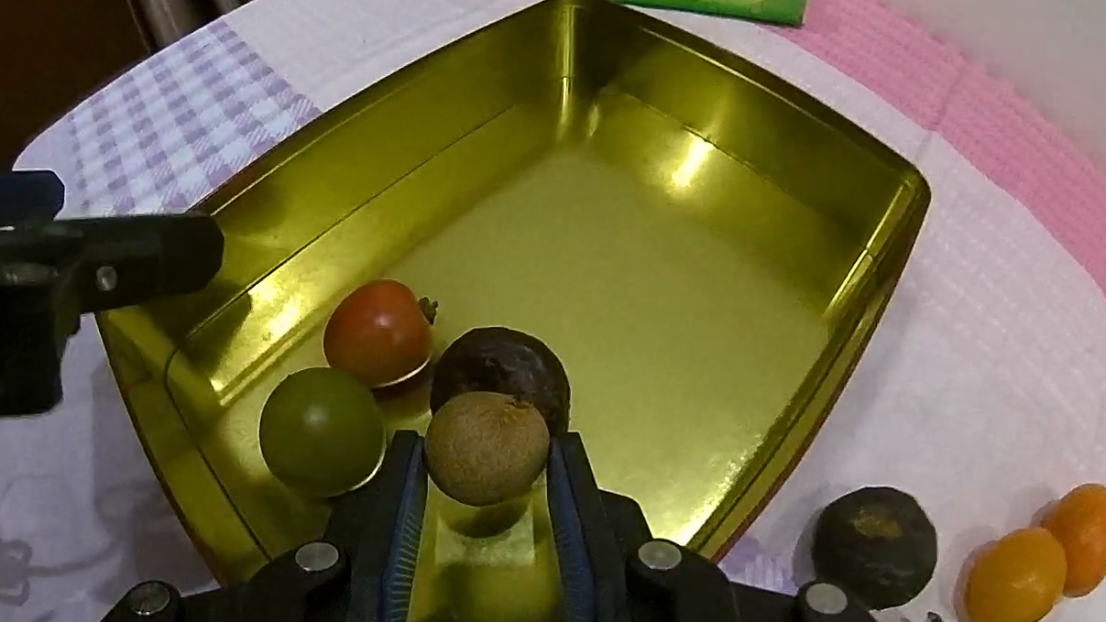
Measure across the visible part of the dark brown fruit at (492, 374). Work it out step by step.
Physical size ≈ 3.7 cm
Endpoints: (435, 365), (569, 387)
Size in pixels = √((569 − 435)² + (387 − 365)²) = 136 px
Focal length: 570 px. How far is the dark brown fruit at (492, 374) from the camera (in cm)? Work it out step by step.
Distance = focal length × physical size ÷ size in pixels = 570 × 3.7 ÷ 136 = 15.5 cm
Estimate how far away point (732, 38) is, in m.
0.28
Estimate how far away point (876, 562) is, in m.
0.11
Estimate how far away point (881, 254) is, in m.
0.17
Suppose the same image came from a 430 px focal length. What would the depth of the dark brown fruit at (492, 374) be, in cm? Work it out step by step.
Distance = focal length × physical size ÷ size in pixels = 430 × 3.7 ÷ 136 = 11.7 cm
